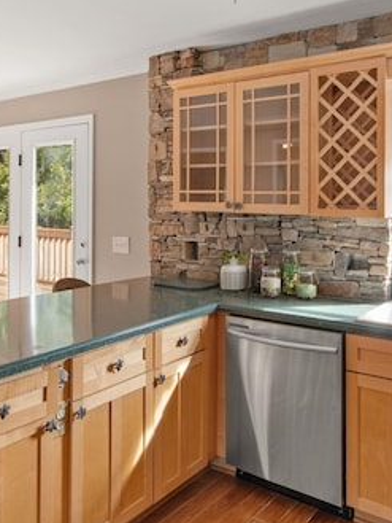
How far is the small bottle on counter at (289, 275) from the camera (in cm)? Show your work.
Opposite edges: (292, 250), (288, 295)
Real size ≈ 25.6 cm
Size in pixels = √((292 - 288)² + (295 - 250)²) = 45 px
Focal length ≈ 530 px
Depth = focal length × real size / size in pixels = 530 × 25.6 / 45 = 301.5 cm
